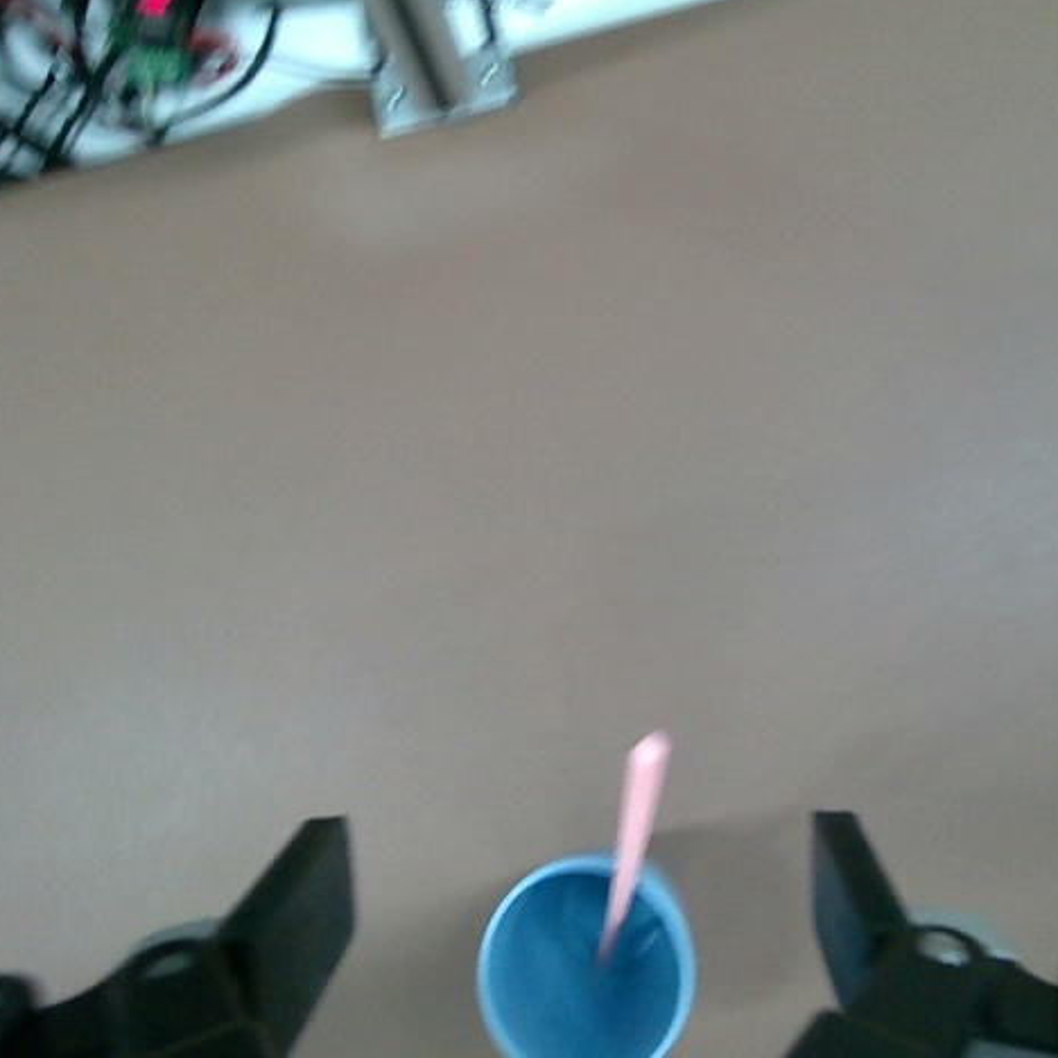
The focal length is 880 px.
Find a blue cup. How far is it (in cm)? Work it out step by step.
Position in the image: (552, 1002)
Edges: (480, 956), (695, 956)
Span in the image = 695 - 480 = 215 px
Actual span: about 8.1 cm
Depth = focal length * actual span / span in the image = 880 * 8.1 / 215 = 33.2 cm
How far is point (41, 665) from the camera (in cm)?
46.7
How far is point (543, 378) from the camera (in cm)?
48.1
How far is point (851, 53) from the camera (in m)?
0.508
